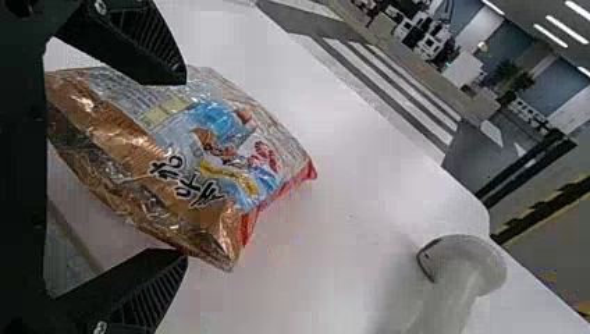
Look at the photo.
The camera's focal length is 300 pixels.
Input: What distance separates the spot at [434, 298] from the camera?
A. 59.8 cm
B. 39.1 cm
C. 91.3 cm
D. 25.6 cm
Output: D
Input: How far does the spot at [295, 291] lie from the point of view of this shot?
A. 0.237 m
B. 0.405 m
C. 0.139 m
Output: A
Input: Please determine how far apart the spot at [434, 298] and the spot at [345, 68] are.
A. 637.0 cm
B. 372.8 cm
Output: B
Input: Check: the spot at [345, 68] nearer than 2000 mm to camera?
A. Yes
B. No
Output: B
